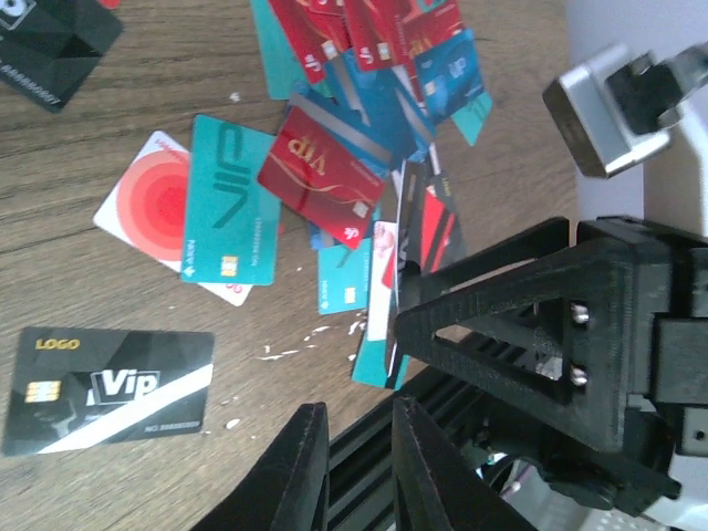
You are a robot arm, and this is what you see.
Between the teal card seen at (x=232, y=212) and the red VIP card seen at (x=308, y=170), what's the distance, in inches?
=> roughly 2.2 in
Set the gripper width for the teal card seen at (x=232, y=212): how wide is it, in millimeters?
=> roughly 53 mm
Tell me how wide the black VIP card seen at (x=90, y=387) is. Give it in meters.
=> roughly 0.054 m
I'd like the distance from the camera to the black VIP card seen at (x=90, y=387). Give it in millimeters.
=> roughly 196 mm
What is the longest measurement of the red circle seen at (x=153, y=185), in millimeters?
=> roughly 49 mm
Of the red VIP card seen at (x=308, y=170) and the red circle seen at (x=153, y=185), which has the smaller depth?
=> the red circle
